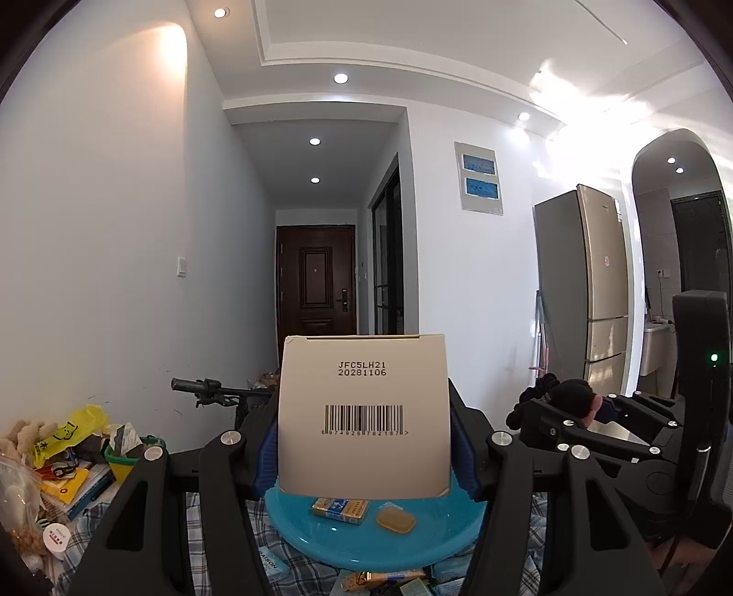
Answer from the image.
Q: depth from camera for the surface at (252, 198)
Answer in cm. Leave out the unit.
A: 249
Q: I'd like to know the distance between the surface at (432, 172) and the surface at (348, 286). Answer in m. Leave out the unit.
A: 2.80
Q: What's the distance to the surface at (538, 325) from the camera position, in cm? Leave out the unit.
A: 172
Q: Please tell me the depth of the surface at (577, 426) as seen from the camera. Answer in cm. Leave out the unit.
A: 12
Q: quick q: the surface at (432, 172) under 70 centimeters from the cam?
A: no
